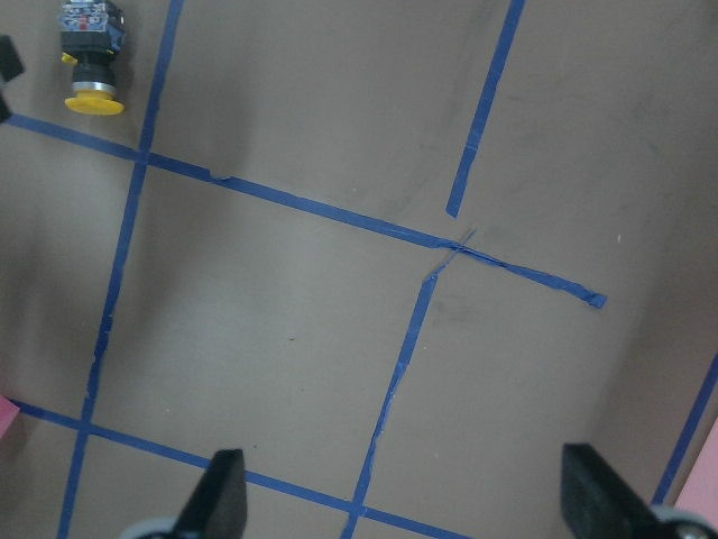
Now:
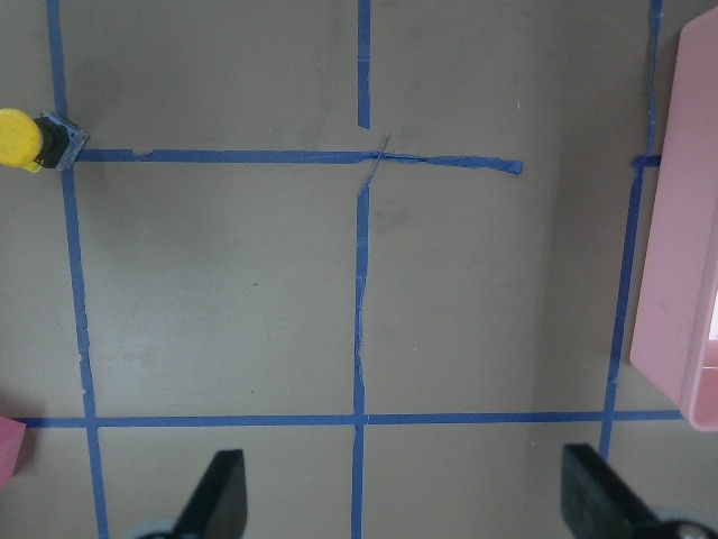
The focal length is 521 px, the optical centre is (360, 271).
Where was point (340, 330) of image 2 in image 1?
[363, 412]
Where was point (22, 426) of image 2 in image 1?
[16, 409]
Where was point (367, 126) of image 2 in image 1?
[454, 214]
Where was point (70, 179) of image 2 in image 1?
[139, 181]
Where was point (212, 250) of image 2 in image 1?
[258, 293]
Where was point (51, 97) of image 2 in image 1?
[145, 95]
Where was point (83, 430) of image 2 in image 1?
[74, 432]
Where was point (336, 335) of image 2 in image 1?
[357, 415]
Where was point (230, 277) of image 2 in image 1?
[268, 325]
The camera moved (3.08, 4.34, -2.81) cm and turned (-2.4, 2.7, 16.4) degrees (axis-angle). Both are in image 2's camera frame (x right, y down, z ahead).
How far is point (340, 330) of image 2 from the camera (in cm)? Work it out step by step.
In image 1: (363, 412)
Lens distortion: small
Without the rotation = (363, 412) rotated by (2.4, -2.7, -16.4) degrees = (375, 386)
Disparity in y = 386 - 330 = 56 px
Pixels from centre = 386 - 271 = 115 px
Depth = (focal length · move down - pixels from centre · move ahead) / disparity = (521 · 4.34 - 115 · (-2.81)) / 56 = (2261.14 - (-323.15)) / 56 = 2584.29 / 56 = 46.1 cm
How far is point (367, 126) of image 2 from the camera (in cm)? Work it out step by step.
In image 1: (454, 214)
Lens distortion: small
Without the rotation = (454, 214) rotated by (2.4, -2.7, -16.4) degrees = (407, 172)
Disparity in y = 172 - 126 = 46 px
Pixels from centre = 172 - 271 = -99 px
Depth = (focal length · move down - pixels from centre · move ahead) / disparity = (521 · 4.34 - (-99) · (-2.81)) / 46 = (2261.14 - 278.19) / 46 = 1982.95 / 46 = 43.1 cm
